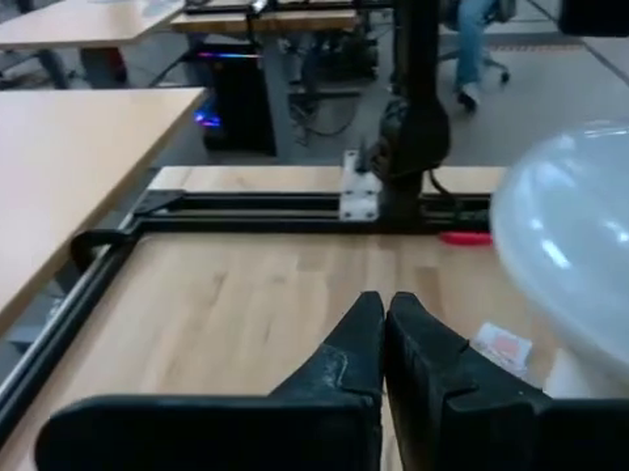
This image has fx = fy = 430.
camera to the spot at pixel (568, 105) distance pls
=> 2.64 m.
How far into the scene is the spot at pixel (351, 319), counting from the camera?
=> 0.09 m.
Find the difference in distance from the camera, the spot at pixel (578, 64) versus the spot at pixel (210, 314).
=> 2.70 m.
What's the distance from my viewpoint to the spot at pixel (535, 343)?
=> 0.42 m.
whether the spot at pixel (249, 72) is farther from the viewer than the spot at pixel (370, 126)
=> No.
